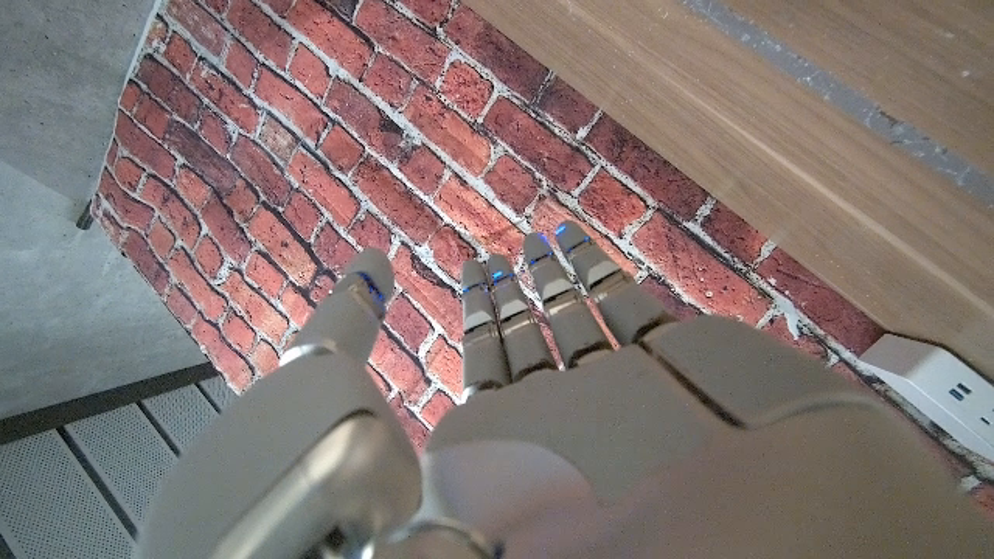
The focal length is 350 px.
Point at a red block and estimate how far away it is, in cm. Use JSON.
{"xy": [547, 152], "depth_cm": 52.7}
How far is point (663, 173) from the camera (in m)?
0.491
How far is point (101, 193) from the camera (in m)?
0.791
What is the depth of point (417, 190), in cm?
59.0
